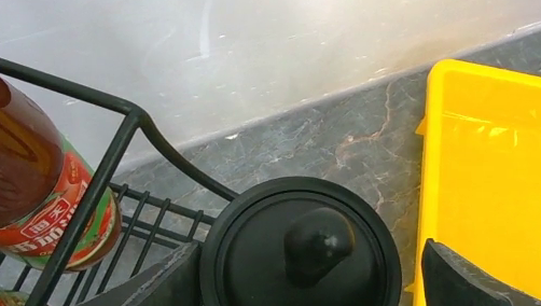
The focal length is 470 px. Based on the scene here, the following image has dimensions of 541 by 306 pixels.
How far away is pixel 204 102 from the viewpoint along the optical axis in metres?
0.39

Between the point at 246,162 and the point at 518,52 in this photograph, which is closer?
the point at 246,162

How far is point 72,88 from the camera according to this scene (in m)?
0.16

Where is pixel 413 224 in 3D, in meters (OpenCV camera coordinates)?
(0.128, 0.064, 0.401)

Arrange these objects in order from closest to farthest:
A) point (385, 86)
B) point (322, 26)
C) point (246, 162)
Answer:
point (322, 26), point (246, 162), point (385, 86)

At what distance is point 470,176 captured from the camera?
417 millimetres

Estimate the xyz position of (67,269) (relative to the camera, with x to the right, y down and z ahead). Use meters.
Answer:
(-0.096, 0.056, 0.228)

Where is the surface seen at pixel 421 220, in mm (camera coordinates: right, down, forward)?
(116, 51, 341)

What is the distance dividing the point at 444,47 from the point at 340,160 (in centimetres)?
16.1

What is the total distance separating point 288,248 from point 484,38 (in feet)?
1.47

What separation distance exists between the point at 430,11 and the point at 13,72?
1.094 feet

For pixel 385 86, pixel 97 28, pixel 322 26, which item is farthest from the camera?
pixel 385 86

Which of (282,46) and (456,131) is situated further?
(456,131)

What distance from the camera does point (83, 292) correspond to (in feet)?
1.21

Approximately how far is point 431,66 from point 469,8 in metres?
0.07

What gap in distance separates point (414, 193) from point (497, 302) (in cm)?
33.8

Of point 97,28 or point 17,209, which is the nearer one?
point 17,209

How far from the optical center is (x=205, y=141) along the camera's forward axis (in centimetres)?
43.2

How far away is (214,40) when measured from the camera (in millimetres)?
331

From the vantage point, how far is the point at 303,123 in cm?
44.2

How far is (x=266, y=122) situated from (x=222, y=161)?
0.06m

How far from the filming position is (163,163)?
1.391 ft

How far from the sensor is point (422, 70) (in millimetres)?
471
